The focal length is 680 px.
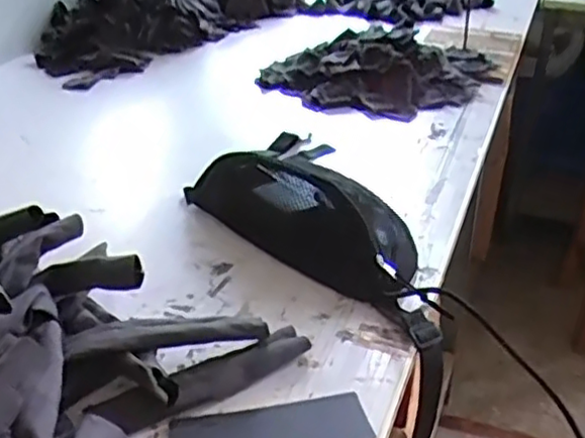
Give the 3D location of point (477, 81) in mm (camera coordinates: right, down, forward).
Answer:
(312, -233, 1143)

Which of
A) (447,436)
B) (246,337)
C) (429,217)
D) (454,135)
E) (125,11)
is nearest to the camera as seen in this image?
(246,337)

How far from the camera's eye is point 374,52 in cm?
111.6

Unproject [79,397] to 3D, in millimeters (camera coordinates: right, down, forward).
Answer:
(-169, 142, 547)

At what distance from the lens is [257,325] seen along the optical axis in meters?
0.571

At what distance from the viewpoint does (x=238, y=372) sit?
1.860 feet

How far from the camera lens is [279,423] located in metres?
0.545

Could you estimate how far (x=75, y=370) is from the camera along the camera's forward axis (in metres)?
0.542

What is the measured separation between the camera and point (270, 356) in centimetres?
57.0

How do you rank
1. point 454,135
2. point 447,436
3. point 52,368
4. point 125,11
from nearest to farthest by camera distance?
1. point 52,368
2. point 454,135
3. point 125,11
4. point 447,436

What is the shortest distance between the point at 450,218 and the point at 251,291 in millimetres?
274

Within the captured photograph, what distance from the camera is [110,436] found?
0.493 meters

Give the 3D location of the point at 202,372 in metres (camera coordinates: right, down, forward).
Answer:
(-0.075, 0.129, 0.572)

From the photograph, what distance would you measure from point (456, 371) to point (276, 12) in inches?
36.81

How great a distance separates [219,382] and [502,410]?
1.203m

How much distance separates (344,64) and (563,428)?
3.335 feet

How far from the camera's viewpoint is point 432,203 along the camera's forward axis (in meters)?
0.810

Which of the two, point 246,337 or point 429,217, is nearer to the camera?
point 246,337

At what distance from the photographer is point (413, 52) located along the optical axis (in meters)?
1.141

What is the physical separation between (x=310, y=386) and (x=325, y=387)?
1.3cm

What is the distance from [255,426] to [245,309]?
132 millimetres

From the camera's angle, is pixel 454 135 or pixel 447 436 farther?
pixel 447 436

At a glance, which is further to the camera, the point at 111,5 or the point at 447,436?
the point at 447,436
